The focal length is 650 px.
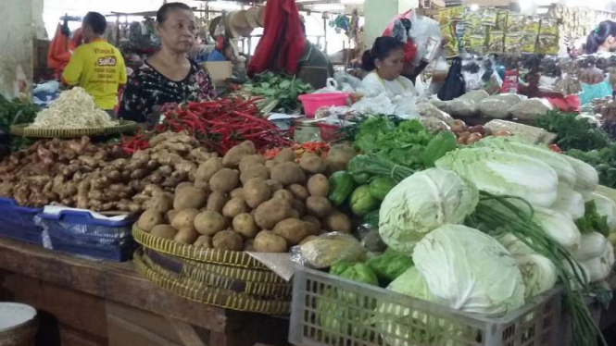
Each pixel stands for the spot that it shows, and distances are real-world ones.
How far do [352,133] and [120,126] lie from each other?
1378 mm

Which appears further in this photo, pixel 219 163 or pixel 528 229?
pixel 219 163

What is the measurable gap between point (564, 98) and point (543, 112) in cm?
128

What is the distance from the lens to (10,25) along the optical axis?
529cm

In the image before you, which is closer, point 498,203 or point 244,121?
point 498,203

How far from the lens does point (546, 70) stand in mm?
8586

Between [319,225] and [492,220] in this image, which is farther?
[319,225]

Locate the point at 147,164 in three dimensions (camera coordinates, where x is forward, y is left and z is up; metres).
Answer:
(2.98, 0.74, 0.04)

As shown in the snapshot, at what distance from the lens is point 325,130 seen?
3.88 metres

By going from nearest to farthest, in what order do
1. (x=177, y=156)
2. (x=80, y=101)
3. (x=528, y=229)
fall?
1. (x=528, y=229)
2. (x=177, y=156)
3. (x=80, y=101)

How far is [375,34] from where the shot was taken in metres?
8.88

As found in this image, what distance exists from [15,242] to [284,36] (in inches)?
148

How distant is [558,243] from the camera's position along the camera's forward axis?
183cm

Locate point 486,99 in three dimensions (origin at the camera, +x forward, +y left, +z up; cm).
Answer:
(562, -156, 64)

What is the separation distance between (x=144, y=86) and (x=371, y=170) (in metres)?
2.65

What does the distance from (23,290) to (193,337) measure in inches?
52.8

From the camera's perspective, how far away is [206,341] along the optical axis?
242cm

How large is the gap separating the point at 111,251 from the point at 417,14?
17.8 ft

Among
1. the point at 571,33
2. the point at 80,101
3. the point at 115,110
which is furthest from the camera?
the point at 571,33

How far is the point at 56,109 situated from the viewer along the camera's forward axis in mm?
3697

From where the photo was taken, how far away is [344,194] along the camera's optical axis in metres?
2.43

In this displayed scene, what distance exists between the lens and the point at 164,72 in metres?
4.54

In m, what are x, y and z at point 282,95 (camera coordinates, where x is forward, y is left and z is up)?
(5.45, 0.21, 0.65)
